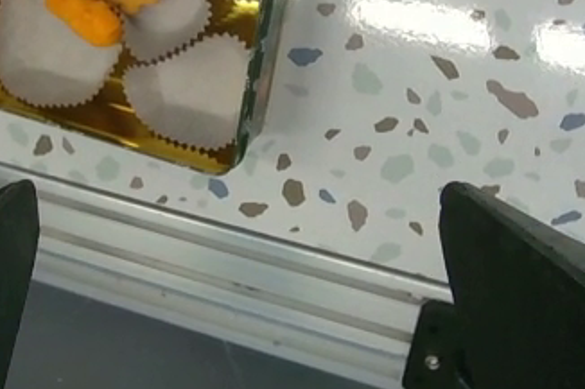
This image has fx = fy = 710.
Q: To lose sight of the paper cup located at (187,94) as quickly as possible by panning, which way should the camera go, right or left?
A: right
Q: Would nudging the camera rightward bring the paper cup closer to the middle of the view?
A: no
